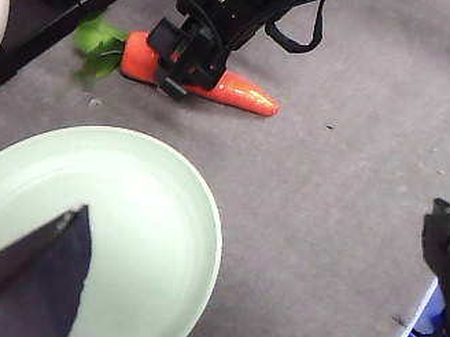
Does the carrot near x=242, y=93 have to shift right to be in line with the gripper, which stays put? yes
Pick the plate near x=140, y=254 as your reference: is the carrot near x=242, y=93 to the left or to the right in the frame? right
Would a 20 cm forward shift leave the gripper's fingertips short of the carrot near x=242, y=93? yes
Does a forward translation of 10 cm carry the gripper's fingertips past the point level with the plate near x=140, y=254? no
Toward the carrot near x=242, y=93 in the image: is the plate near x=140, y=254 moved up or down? up
